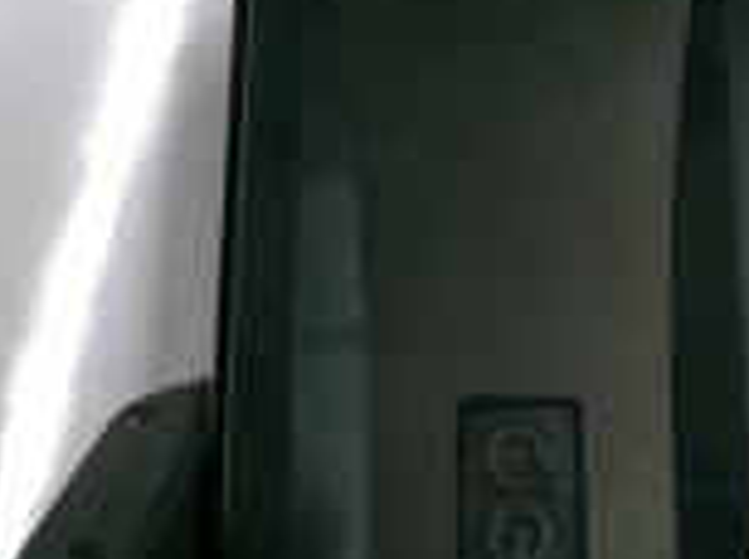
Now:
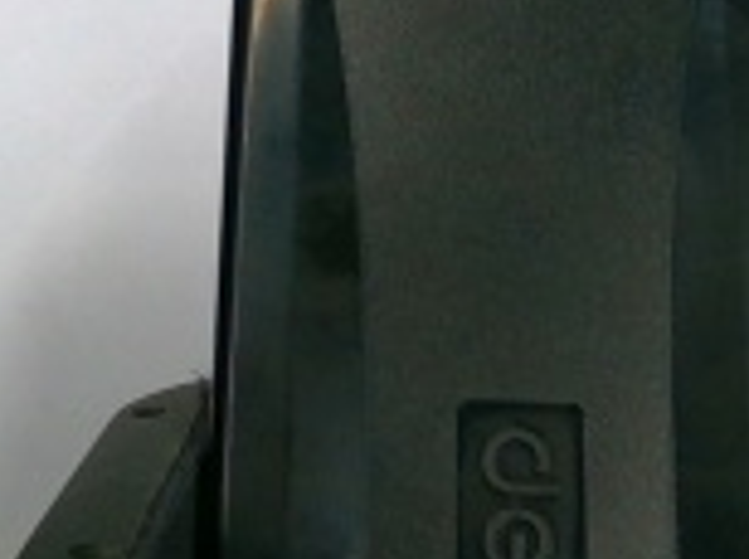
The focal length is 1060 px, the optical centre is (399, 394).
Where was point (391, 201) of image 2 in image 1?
moved
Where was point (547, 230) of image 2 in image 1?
moved
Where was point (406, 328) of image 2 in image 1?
moved
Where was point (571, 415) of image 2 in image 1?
moved
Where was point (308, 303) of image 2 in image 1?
moved
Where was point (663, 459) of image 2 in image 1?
moved
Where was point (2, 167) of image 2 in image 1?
out of view
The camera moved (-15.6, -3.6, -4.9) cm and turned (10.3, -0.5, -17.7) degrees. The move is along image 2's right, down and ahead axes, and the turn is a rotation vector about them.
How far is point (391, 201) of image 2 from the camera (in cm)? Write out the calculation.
Match in image 1: it moved, so can't triangulate
Estimated depth ≈ 8.1 cm
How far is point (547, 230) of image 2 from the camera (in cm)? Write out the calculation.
Match in image 1: it moved, so can't triangulate
Estimated depth ≈ 8.1 cm
